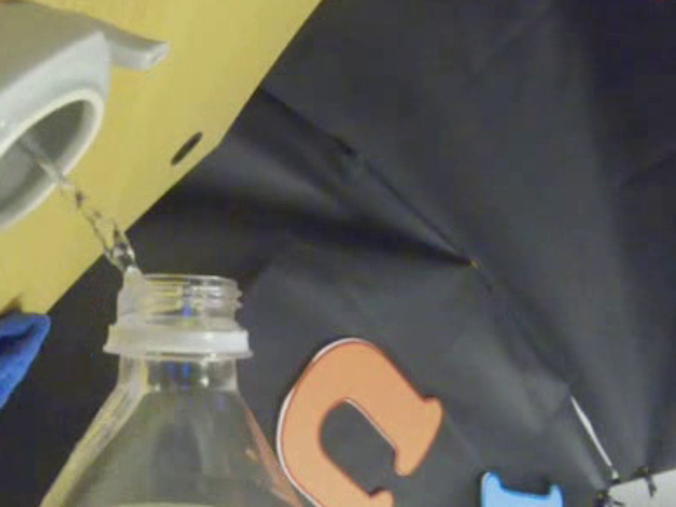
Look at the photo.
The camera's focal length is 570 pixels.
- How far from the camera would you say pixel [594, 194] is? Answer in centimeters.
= 94.2
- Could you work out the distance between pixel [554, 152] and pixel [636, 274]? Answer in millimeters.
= 329
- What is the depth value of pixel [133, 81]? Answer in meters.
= 0.338
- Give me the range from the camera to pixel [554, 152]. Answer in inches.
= 35.8
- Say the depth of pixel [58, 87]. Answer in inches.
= 4.0
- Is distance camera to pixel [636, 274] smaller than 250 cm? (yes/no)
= Yes
